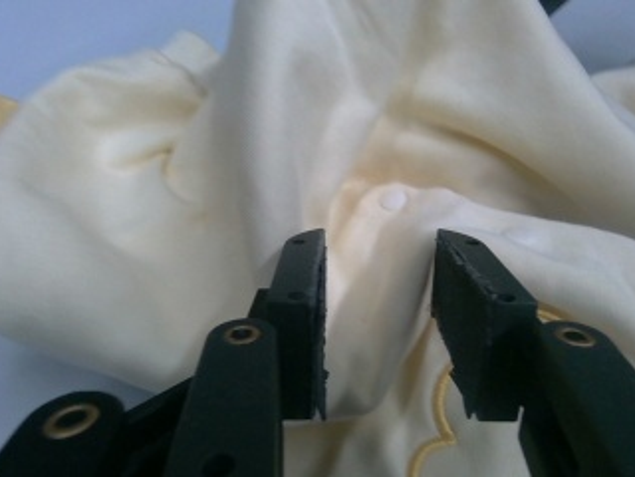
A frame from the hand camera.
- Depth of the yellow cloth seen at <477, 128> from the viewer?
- 14.9 centimetres.
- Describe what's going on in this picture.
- A black two-jawed gripper is open in front of a rumpled, cream-coloured piece of fabric. The fabric lies in loose folds on a plain, pale bluish surface. Part of the fabric rises in a fold behind the jaws.
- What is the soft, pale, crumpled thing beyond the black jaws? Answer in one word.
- Fabric
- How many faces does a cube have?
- A cube has six faces.
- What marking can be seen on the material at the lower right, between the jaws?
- A curvy golden-yellow stitched line
